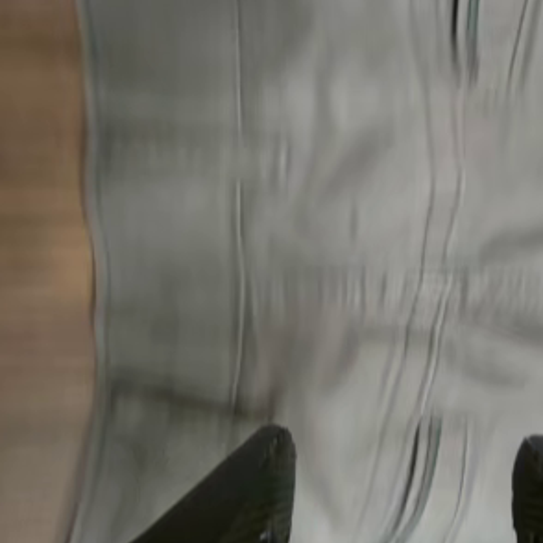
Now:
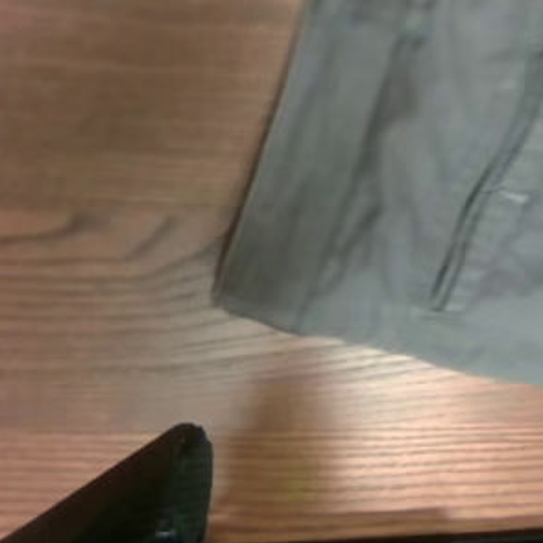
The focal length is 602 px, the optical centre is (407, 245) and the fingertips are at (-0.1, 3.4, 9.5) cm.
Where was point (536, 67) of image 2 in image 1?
[419, 440]
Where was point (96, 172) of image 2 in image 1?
out of view
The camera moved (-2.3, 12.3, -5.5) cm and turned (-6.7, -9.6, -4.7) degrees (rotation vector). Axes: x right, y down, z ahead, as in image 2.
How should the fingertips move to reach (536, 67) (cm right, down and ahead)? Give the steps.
In image 1: (419, 440)
Lens distortion: small
With the camera's turn undone = (419, 440) rotated by (6.7, 9.6, 4.7) degrees = (506, 371)
Shift in y = 371 - 67 = 304 px
Pixels from centre = 371 - 245 = 126 px
Depth = (focal length * move down - pixels from centre * move ahead) / shift = (602 * 12.3 - 126 * (-5.5)) / 304 = (7404.6 - (-693)) / 304 = 8097.6 / 304 = 26.6 cm
Right of the camera = (x - centre x) * depth / focal length = (536 - 407) * 26.6 / 602 = 5.7 cm
Down from the camera = (y - centre y) * depth / focal length = (67 - 245) * 26.6 / 602 = -7.9 cm
From the fingertips = (right, down, depth) - fingertips = (5.7, -7.9, 26.6) - (-0.1, 3.4, 9.5) = (5.8, -11.3, 17.1) cm
If I closed now, would that point be between the fingertips? no
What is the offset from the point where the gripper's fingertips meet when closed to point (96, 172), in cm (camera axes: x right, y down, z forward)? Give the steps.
In image 1: out of view, so can't triangulate
Depth by eye ≈ 25.7 cm
Right of the camera = (x - centre x) * depth / focal length = (96 - 407) * 25.7 / 602 = -13.3 cm
Down from the camera = (y - centre y) * depth / focal length = (172 - 245) * 25.7 / 602 = -3.1 cm
From the fingertips = (right, down, depth) - fingertips = (-13.3, -3.1, 25.7) - (-0.1, 3.4, 9.5) = (-13.2, -6.5, 16.2) cm
If I closed now, would that point be between the fingertips? no
